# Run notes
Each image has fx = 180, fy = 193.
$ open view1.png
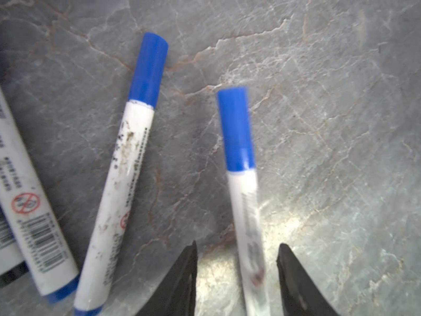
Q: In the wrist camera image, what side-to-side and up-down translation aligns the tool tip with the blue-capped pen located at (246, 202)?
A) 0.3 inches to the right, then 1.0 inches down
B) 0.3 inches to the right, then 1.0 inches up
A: B) 0.3 inches to the right, then 1.0 inches up
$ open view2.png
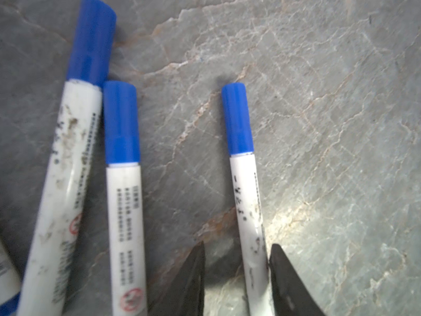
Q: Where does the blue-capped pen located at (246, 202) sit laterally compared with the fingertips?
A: 0.3 inches to the right.
